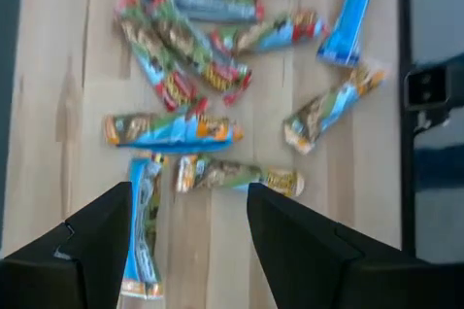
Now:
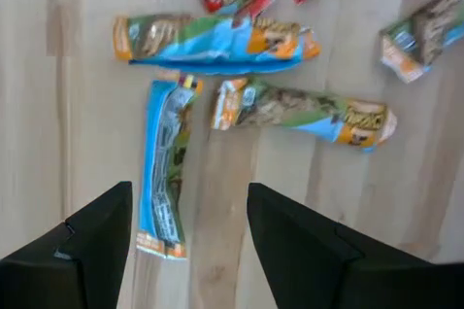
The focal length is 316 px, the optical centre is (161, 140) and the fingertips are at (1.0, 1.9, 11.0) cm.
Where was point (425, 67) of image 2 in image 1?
[312, 144]
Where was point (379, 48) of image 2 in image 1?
[283, 132]
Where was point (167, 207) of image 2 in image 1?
[146, 252]
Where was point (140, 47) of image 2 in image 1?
[124, 135]
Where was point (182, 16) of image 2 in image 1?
[152, 114]
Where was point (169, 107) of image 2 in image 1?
[145, 175]
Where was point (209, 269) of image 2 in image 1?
out of view
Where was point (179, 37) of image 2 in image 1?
[150, 128]
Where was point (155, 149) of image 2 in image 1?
[136, 206]
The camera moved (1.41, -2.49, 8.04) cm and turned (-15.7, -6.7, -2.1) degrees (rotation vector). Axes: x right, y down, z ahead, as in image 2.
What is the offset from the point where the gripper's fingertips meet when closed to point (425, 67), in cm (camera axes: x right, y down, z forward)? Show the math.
Match in image 1: (312, 144)
Lens distortion: small
Without the rotation = (312, 144) rotated by (15.7, 6.7, 2.1) degrees = (368, 60)
Parallax in x = 368 - 425 = -57 px
Pixels from centre = 368 - 161 = 207 px
Depth = (focal length * move right - pixels from centre * move ahead) / parallax = (316 * 1.41 - 207 * 8.04) / (-57) = (445.56 - 1664.28) / (-57) = -1218.72 / (-57) = 21.4 cm
Right of the camera: about 18.2 cm
Down from the camera: about -5.0 cm
Offset = (right, down, depth) - fingertips = (18.2, -5.0, 21.4) - (1.0, 1.9, 11.0) = (17.2, -6.9, 10.4) cm
If I closed now, would that point be between the fingertips? no
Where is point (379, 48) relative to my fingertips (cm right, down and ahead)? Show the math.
Match in image 1: (283, 132)
Lens distortion: small
Without the rotation = (283, 132) rotated by (15.7, 6.7, 2.1) degrees = (337, 45)
Parallax in x = 337 - 379 = -42 px
Pixels from centre = 337 - 161 = 176 px
Depth = (focal length * move right - pixels from centre * move ahead) / parallax = (316 * 1.41 - 176 * 8.04) / (-42) = (445.56 - 1415.04) / (-42) = -969.48 / (-42) = 23.1 cm
Right of the camera: about 16.1 cm
Down from the camera: about -6.9 cm
Offset = (right, down, depth) - fingertips = (16.1, -6.9, 23.1) - (1.0, 1.9, 11.0) = (15.1, -8.8, 12.1) cm
If I closed now, would that point be between the fingertips? no
